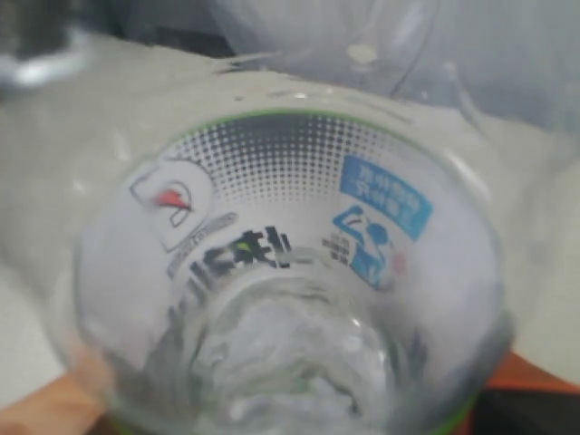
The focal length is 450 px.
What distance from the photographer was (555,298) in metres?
0.354

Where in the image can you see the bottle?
(282, 226)

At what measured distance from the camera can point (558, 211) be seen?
1.332 ft

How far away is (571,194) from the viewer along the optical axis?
416mm

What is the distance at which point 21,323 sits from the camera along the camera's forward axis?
42.0 cm

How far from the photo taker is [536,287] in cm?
36.3

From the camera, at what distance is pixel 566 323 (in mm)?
340

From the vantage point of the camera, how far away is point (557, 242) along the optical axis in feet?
1.267
